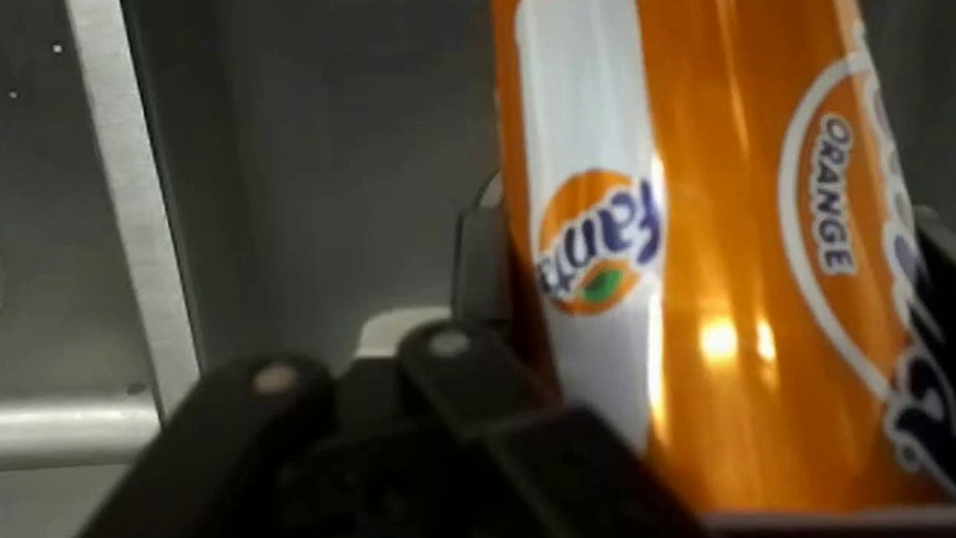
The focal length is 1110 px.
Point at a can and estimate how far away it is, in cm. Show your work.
Location: (714, 249)
Opposite edges: (513, 252), (898, 162)
Size in the image = sqrt((898 - 513)**2 + (252 - 162)**2) = 395 px
Physical size ~ 5.2 cm
Distance = focal length * physical size / size in the image = 1110 * 5.2 / 395 = 14.6 cm
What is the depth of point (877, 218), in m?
0.139
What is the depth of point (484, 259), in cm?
15.2
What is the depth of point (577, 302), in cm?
13.9
